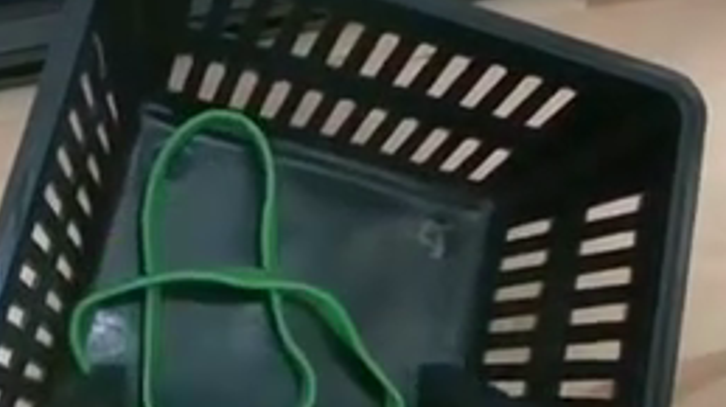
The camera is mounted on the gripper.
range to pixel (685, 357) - 8.8 in
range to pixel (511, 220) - 8.1 in
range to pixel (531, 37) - 6.7 in
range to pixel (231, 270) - 7.5 in
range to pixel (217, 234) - 7.6 in
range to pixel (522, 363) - 7.4 in
